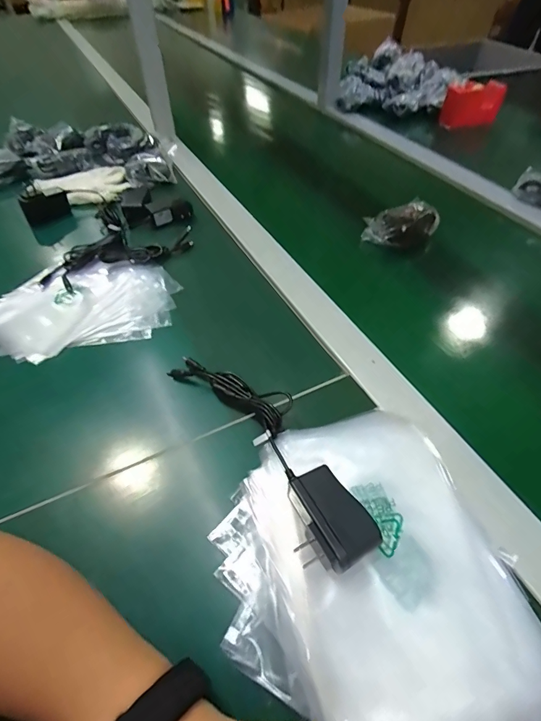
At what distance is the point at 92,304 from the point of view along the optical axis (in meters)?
0.531

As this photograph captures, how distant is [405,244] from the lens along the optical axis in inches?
25.04

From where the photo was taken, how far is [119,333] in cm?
49.2

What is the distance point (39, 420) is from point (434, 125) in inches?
43.69

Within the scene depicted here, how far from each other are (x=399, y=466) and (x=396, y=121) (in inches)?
39.12

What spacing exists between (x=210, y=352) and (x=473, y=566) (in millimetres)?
426

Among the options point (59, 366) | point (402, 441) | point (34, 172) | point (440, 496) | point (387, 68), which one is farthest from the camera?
point (387, 68)

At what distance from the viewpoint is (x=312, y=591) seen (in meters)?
0.284

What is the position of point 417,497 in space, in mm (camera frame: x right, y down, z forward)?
(124, 116, 332)

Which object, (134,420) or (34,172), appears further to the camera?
(34,172)

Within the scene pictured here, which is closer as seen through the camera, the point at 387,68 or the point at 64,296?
the point at 64,296

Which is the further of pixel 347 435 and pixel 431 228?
pixel 431 228

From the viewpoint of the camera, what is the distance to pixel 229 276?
1.778ft

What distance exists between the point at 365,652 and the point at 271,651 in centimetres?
6.6

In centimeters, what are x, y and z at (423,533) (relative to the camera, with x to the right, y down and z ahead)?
(12.2, 13.7, 31.3)

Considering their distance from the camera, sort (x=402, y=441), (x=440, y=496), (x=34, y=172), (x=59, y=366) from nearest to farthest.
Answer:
(x=440, y=496)
(x=402, y=441)
(x=59, y=366)
(x=34, y=172)

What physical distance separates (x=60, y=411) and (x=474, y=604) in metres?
0.484

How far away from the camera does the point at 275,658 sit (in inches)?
10.89

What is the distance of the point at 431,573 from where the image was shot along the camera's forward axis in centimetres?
29.4

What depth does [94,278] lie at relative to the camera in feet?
1.863

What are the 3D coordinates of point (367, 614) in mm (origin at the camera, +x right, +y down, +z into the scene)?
(68, 179, 278)

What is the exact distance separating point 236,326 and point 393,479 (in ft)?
1.104

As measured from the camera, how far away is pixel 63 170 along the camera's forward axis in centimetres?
74.7
